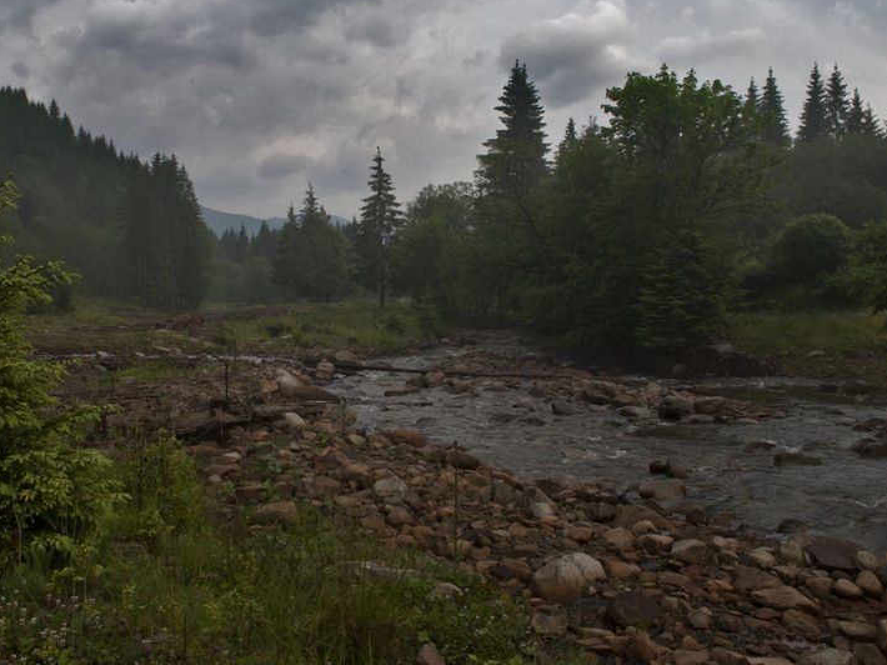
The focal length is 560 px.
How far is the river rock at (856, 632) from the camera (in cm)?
489.5
